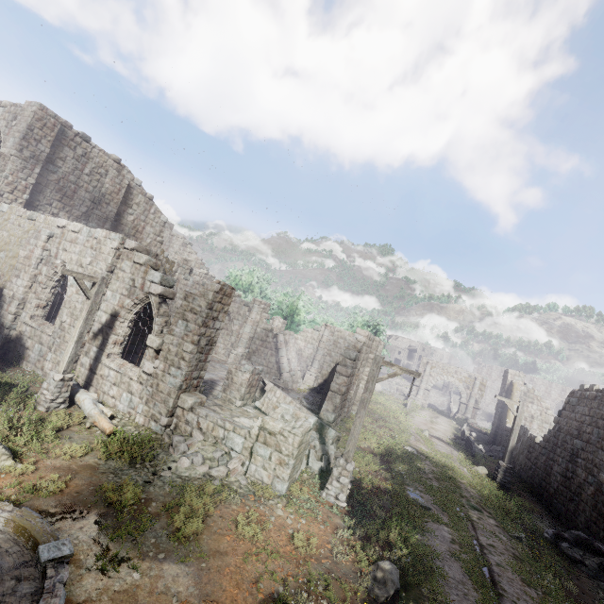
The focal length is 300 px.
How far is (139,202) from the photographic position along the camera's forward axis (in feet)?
79.3

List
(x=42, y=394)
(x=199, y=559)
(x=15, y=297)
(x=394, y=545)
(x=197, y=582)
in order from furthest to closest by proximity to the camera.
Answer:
(x=15, y=297) → (x=42, y=394) → (x=394, y=545) → (x=199, y=559) → (x=197, y=582)

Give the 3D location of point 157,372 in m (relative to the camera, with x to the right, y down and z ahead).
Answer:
(-5.27, 2.56, 10.99)

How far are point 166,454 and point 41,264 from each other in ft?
39.0

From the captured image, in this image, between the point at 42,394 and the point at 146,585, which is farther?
the point at 42,394

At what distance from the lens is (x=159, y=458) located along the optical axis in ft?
29.2

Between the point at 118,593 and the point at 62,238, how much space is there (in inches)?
589

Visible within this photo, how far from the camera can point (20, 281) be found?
1429 cm

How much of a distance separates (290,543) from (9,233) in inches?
771

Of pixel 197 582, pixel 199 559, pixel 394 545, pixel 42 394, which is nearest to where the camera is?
pixel 197 582

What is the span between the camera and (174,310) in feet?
95.9

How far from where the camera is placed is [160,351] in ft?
36.4

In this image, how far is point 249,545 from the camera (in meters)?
6.64

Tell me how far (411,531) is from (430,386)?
33185 millimetres

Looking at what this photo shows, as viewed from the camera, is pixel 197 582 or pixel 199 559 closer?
pixel 197 582

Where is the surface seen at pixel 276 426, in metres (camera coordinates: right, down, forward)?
(-0.77, 3.80, 9.24)

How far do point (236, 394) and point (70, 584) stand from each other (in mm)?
10554

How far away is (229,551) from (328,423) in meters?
9.41

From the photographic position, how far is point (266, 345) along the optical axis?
2562 centimetres

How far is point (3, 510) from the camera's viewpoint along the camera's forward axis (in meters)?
5.15

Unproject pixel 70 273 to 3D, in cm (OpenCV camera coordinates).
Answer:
(-741, -92, 966)

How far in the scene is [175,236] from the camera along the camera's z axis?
37.4 meters

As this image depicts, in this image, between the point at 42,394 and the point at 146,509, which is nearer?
the point at 146,509
